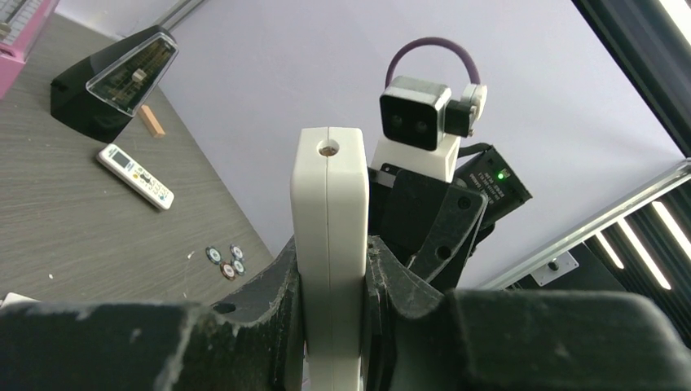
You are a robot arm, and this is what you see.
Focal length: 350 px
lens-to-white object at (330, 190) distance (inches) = 3.3
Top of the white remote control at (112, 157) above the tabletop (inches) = 0.9
